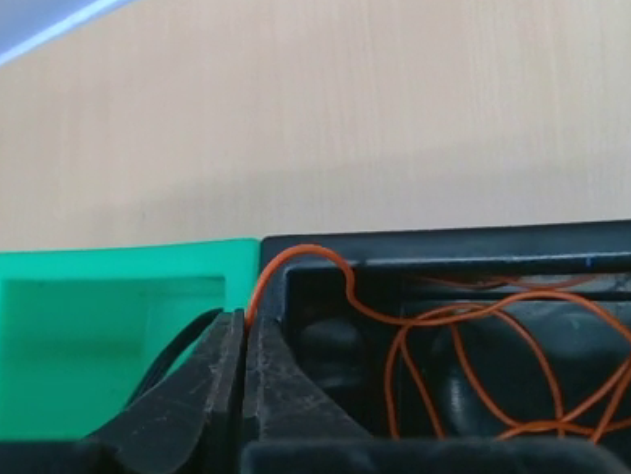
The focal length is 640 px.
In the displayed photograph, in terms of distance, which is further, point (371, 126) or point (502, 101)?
point (371, 126)

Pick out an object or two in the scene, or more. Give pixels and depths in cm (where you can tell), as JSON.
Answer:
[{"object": "green bin", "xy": [101, 329], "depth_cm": 25.6}, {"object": "black strand", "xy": [160, 355]}, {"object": "black bin", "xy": [529, 245], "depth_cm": 13.2}]

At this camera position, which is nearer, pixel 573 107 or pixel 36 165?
pixel 573 107

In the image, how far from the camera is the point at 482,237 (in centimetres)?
13.8

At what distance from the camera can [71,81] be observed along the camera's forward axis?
0.339 metres

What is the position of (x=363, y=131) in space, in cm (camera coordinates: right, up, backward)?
(1.8, 4.0, -24.5)

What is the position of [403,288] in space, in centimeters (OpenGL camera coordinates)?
(2.8, -1.7, -20.9)

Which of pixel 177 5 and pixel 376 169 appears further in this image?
pixel 177 5

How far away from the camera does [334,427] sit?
0.081 metres

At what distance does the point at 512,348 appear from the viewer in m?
0.198

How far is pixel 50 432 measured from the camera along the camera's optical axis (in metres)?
0.224

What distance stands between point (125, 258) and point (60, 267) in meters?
0.030

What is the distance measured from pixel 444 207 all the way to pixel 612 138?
5.6cm

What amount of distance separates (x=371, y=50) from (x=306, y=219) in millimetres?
70

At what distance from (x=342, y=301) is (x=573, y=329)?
0.230 ft

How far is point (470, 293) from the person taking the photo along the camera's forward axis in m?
0.203

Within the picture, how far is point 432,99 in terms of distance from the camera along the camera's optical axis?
233 millimetres

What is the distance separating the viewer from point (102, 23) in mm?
334
